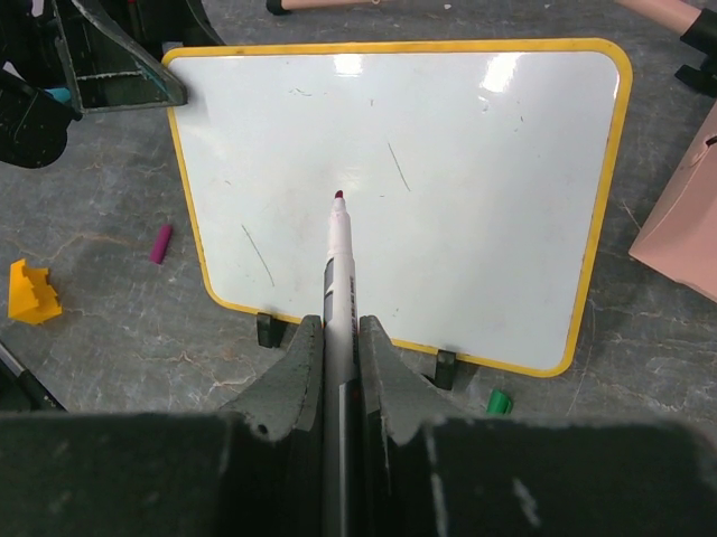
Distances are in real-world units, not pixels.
The straight-line distance between the spot at pixel (x=158, y=149) and the spot at pixel (x=234, y=279) is 23.9 cm.
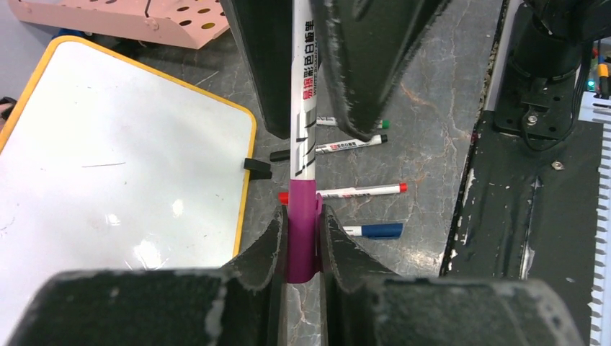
The straight-line distance between the spot at pixel (x=84, y=57) and the spot at pixel (x=122, y=235) is 17.5 cm.
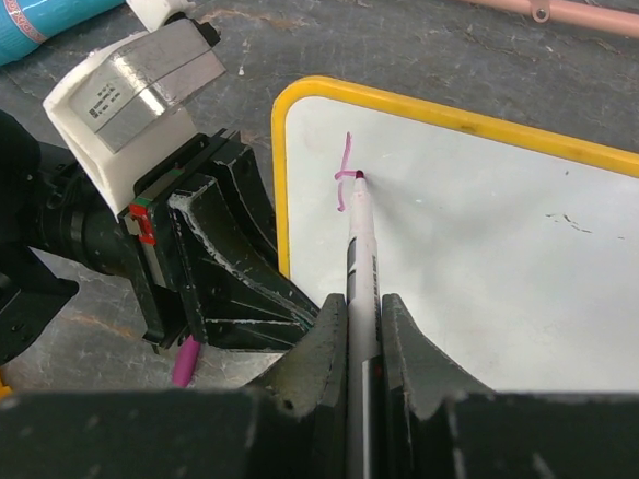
The straight-line distance between the spot at pixel (x=162, y=166) and the spot at pixel (x=557, y=85) is 27.3 cm.
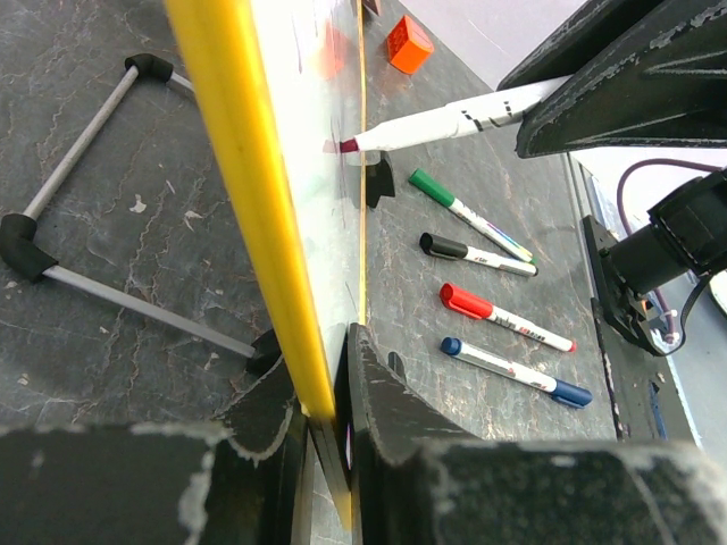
The straight-line distance between the spot at pixel (x=570, y=133) and the spot at pixel (x=47, y=285) is 18.0 cm.
